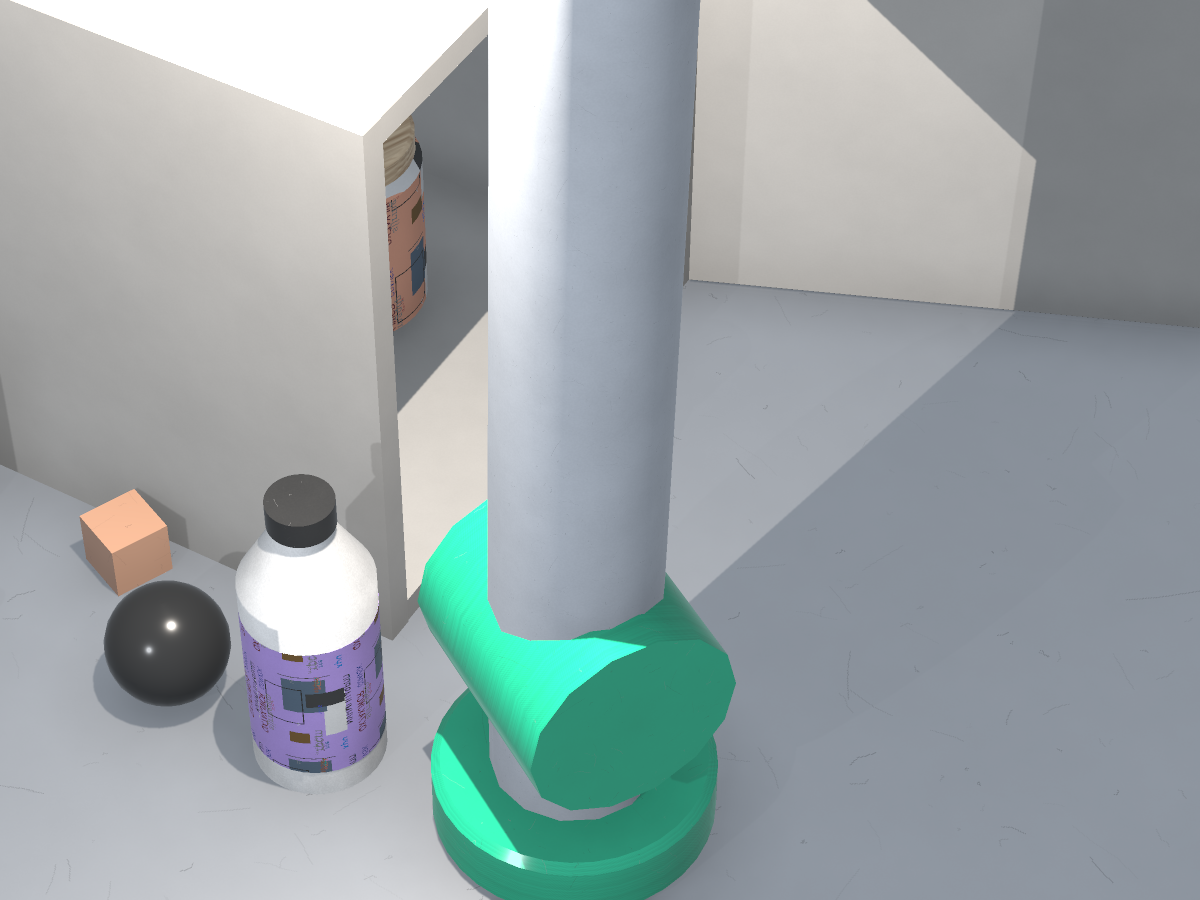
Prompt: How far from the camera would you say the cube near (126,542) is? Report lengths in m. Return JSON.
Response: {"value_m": 1.45}

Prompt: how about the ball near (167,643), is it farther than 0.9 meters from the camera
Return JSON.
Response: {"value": true}

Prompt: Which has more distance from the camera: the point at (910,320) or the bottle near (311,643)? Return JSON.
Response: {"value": "point at (910,320)"}

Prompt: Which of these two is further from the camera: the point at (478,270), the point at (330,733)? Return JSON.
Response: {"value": "point at (478,270)"}

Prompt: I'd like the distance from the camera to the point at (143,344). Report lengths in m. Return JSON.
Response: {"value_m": 1.40}

